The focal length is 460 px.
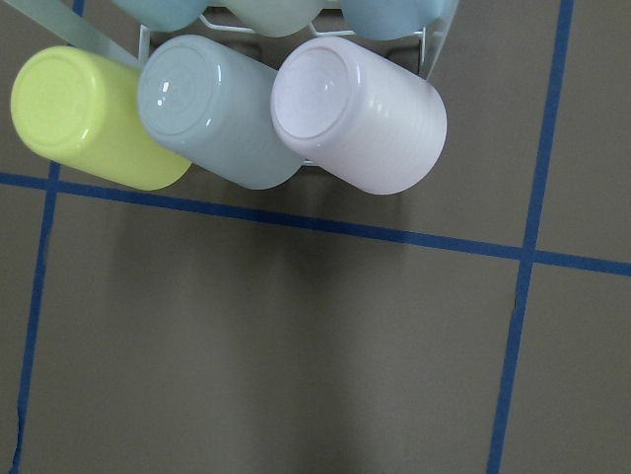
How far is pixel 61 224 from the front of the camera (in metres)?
0.394

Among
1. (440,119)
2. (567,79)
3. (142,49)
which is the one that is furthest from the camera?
(142,49)

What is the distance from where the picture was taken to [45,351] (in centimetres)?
39.6

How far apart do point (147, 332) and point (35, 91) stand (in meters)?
0.222

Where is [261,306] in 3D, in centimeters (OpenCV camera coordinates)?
(-4.5, 5.9, 37.7)

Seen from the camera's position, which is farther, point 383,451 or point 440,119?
point 383,451

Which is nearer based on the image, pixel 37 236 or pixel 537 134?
pixel 537 134

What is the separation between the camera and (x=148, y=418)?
1.271 feet

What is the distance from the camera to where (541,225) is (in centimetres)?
35.4

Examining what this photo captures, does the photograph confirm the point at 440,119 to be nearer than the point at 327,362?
Yes

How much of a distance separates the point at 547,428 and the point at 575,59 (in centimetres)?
28.6

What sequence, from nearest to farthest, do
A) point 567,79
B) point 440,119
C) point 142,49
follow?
point 440,119 → point 567,79 → point 142,49

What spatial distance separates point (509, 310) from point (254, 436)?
0.756 feet

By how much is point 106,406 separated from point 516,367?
1.119 feet

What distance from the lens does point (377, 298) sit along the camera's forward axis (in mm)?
367

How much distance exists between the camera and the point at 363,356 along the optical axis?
0.369 metres

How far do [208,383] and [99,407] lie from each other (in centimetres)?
10.0

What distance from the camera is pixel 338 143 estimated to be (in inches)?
8.43

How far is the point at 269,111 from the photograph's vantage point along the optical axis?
0.236 meters

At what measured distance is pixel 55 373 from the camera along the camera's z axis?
39.6 centimetres

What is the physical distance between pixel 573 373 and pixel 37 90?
1.322ft

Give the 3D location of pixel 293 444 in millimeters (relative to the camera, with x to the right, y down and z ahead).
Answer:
(-19, 172, 375)

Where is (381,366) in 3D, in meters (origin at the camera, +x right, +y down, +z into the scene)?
(0.052, 0.106, 0.368)
